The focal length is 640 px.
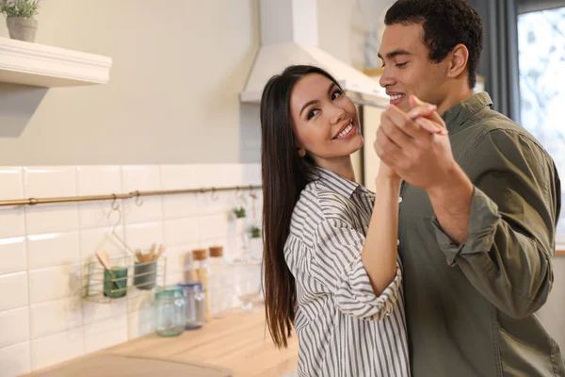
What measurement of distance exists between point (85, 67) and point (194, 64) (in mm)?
798

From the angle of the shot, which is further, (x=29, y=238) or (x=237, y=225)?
(x=237, y=225)

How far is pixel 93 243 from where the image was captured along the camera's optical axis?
6.95 feet

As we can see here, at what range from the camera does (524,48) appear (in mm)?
4465

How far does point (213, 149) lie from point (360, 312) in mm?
1782

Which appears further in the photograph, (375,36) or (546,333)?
(375,36)

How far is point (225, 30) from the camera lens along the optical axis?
2770 mm

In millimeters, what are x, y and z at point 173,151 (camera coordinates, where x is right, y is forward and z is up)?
(-416, 2463, 142)

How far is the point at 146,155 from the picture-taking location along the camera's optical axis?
2.34 meters

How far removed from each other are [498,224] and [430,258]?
0.89 ft

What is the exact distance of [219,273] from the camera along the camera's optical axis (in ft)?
8.61

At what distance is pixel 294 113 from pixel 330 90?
0.09m

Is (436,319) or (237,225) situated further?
(237,225)

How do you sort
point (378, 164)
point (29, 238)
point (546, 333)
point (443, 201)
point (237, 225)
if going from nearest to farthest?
point (443, 201)
point (546, 333)
point (29, 238)
point (237, 225)
point (378, 164)

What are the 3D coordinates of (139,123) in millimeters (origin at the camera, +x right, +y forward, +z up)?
(-514, 2320, 233)

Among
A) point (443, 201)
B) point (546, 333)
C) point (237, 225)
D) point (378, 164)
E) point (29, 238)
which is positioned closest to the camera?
point (443, 201)

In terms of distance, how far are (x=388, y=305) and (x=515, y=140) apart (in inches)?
12.9

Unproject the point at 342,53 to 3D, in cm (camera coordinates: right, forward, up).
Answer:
(34, 367, 77)

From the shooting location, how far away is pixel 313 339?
3.96 feet

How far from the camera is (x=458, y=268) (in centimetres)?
110

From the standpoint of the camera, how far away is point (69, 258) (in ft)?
6.67

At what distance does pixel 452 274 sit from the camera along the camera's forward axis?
1.10 m

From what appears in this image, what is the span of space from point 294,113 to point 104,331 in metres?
1.23
